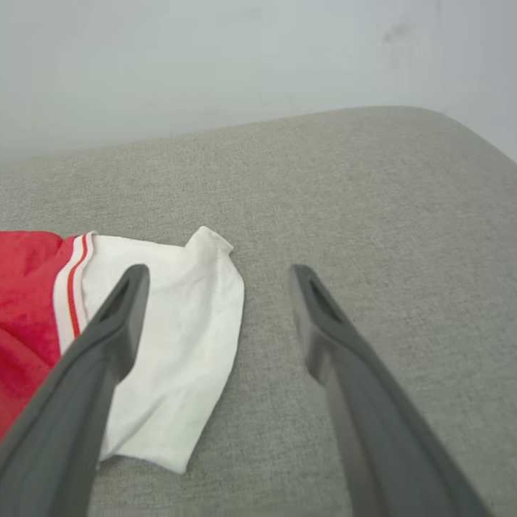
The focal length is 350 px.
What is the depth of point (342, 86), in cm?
53.2
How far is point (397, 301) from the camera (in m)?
0.208
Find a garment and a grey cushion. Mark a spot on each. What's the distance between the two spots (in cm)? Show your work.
Garment: at (169, 392), depth: about 17.9 cm
Grey cushion: at (513, 320), depth: about 19.6 cm
Gap across the image: about 19.8 cm
Depth gap = 19.6 - 17.9 = 1.7 cm
Distance = sqrt(gap across the image^2 + depth gap^2) = sqrt(19.8^2 + 1.7^2) = 19.9 cm
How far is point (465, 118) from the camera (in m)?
0.595
